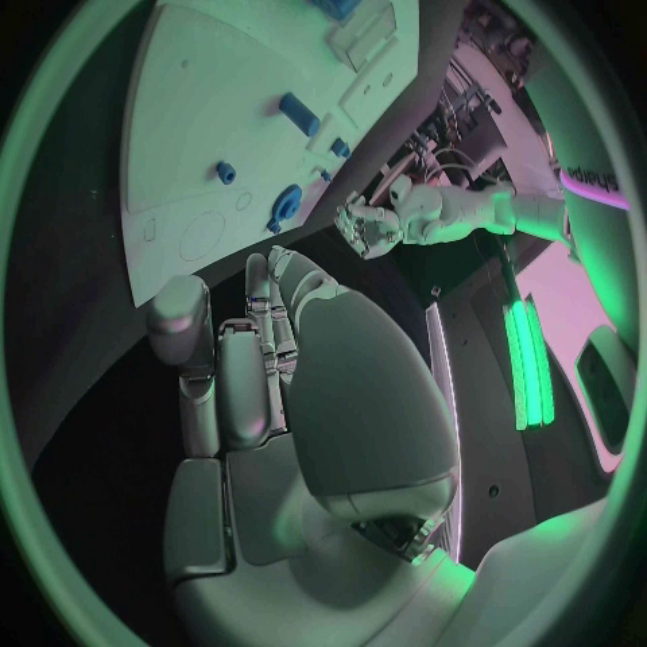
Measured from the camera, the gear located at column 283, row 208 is 27.2 centimeters away.
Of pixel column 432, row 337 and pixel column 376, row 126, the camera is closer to pixel column 376, row 126.
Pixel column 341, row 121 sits 19.9 centimeters from the camera.
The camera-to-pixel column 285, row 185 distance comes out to 24.0 centimeters.
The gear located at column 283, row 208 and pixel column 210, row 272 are 15.5 centimeters apart.
